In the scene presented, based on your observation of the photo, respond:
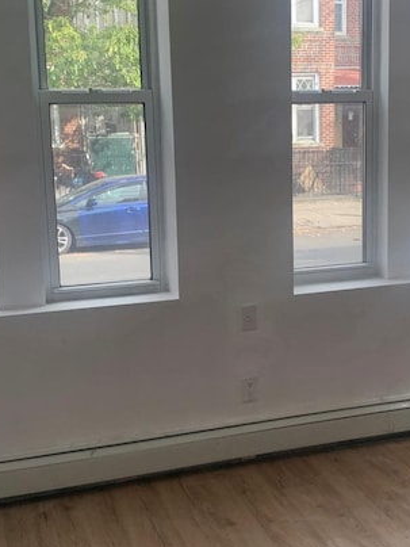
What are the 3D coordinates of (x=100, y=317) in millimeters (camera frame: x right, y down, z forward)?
(-423, 176, 3234)

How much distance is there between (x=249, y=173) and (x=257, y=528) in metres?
1.42

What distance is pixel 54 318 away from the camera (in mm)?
3192

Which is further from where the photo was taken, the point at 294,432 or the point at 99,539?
the point at 294,432

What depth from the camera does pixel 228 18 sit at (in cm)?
315

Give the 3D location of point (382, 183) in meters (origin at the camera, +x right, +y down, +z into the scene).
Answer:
(0.83, -0.42, 3.56)

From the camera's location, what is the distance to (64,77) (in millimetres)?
3176

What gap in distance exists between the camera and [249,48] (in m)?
3.20

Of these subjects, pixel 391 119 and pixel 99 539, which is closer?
pixel 99 539

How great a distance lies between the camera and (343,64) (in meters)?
3.48

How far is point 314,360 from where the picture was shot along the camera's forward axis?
3.53 meters

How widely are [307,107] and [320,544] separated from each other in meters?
1.84

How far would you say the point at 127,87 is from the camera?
325 cm

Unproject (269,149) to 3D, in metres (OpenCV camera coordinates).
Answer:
(0.28, -0.54, 3.30)

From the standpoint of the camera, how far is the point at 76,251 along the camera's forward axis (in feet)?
10.9

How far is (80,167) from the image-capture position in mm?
3253

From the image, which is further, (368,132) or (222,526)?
(368,132)

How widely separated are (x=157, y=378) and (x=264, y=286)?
605 millimetres

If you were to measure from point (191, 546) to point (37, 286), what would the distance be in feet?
3.88

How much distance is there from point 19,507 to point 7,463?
17 cm

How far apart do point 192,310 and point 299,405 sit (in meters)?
0.69
